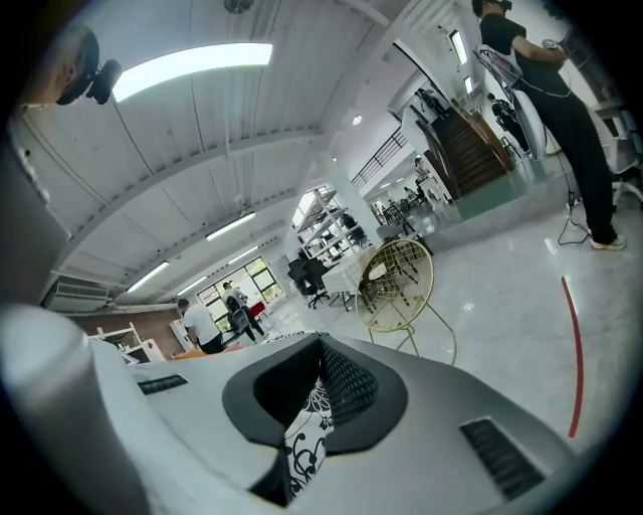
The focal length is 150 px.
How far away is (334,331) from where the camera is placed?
1.768 m

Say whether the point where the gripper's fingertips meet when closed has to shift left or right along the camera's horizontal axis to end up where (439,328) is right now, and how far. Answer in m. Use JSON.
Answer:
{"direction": "right", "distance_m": 0.809}

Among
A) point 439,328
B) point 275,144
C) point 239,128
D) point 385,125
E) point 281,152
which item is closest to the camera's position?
point 439,328

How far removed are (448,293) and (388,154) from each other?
7.390 m

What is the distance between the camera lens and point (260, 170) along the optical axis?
93.32 inches

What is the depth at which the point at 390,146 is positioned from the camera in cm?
571.0

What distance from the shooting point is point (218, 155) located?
4.581 feet

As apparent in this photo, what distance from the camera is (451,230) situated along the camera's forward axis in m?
1.584

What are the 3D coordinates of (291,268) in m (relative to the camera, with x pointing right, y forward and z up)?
(-0.622, 3.028, -0.230)

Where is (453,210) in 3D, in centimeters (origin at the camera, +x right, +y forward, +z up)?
(219.8, 202.3, 77.2)

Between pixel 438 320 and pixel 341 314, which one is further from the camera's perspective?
pixel 341 314

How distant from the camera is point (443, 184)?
8.289 feet

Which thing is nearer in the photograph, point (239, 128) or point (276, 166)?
point (239, 128)

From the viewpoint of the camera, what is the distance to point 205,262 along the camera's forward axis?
12.483 ft

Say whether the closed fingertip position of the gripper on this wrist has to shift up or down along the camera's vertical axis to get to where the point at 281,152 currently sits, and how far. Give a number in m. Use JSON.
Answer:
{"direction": "up", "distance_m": 1.844}

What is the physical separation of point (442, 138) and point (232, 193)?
5.988 metres

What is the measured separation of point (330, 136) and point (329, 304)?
2988 millimetres

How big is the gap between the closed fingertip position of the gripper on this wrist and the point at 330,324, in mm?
2115

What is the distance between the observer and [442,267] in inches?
57.69

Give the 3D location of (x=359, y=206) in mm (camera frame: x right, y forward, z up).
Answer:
(616, 2443, 841)

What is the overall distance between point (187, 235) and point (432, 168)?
5.288m

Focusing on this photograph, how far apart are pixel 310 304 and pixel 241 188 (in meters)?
2.789

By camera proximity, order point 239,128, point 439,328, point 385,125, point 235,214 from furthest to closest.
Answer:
point 385,125, point 235,214, point 239,128, point 439,328

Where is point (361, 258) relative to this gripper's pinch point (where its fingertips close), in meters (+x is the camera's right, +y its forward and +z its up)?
(0.441, 1.564, 0.038)

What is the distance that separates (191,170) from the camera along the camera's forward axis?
1293 millimetres

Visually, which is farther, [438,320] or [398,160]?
[398,160]

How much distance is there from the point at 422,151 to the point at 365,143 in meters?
4.758
